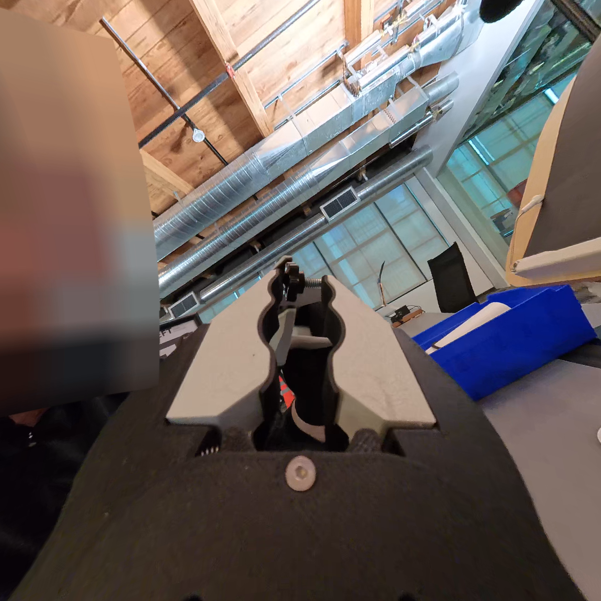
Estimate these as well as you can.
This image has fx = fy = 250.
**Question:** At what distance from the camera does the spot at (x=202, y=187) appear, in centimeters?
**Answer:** 289.3cm.

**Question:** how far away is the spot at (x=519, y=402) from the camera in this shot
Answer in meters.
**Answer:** 0.353m.

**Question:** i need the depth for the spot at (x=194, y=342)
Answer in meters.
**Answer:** 0.086m.

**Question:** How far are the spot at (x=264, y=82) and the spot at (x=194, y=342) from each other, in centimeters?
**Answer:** 347.1cm.

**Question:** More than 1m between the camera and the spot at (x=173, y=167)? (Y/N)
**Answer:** Y.

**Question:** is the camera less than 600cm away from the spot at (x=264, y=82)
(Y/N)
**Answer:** Y.

